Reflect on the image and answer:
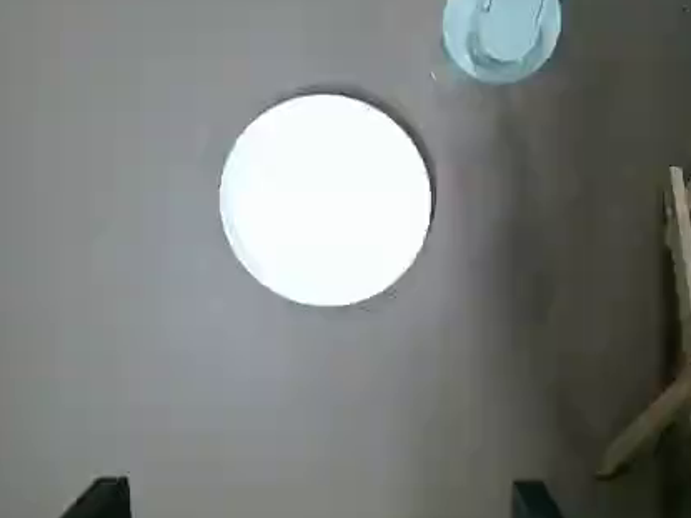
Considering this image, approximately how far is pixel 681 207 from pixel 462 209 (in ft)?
0.602

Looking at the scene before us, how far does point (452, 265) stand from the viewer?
1.931 ft

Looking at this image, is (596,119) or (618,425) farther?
(618,425)

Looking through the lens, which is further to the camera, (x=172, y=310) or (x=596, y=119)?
(x=172, y=310)

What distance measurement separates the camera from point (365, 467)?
0.638 meters

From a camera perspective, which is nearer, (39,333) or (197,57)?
(197,57)

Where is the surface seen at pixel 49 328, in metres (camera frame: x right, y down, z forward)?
(-0.287, 0.068, 0.628)

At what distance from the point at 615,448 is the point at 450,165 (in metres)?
0.301

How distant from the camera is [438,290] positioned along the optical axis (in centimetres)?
59.5

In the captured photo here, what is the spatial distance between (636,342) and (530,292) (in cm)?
11.2

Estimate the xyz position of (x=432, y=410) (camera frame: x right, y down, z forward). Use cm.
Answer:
(8.4, 14.7, 62.1)

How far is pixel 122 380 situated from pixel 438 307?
0.317 meters

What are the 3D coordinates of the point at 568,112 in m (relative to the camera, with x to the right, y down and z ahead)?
(0.191, -0.125, 0.551)

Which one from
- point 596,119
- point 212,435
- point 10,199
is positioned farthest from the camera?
point 212,435

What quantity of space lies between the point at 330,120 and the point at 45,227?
0.930 ft

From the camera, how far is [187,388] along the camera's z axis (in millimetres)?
633

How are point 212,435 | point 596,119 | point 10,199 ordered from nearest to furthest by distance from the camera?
point 596,119, point 10,199, point 212,435

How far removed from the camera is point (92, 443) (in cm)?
65.2

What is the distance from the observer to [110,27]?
56.0 centimetres

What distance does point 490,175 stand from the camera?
568mm

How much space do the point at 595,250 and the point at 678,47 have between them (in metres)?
0.181

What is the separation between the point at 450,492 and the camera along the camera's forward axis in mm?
637

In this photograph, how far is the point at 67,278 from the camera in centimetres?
61.5
